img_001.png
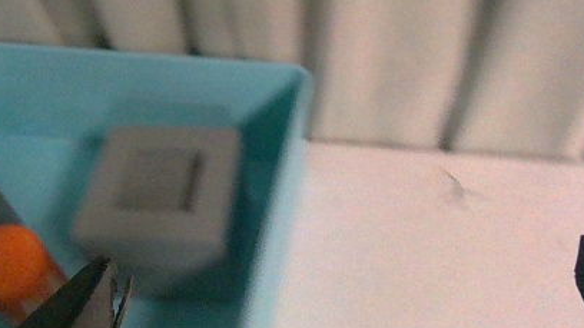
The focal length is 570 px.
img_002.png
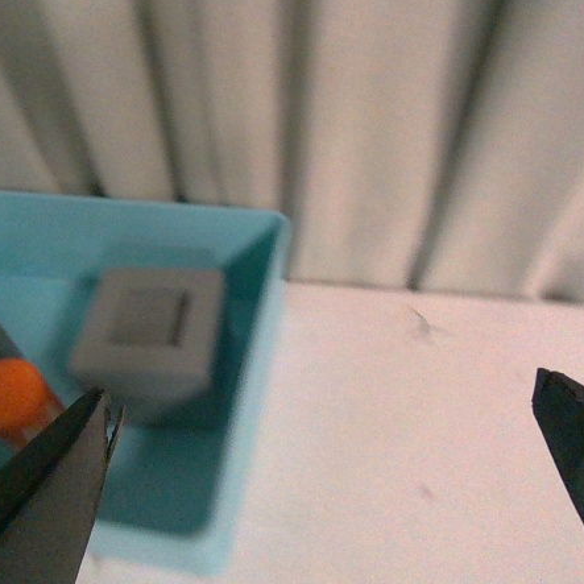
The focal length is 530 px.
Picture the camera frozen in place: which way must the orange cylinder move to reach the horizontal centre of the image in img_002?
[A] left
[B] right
[B] right
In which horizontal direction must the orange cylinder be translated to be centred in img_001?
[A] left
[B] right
[B] right
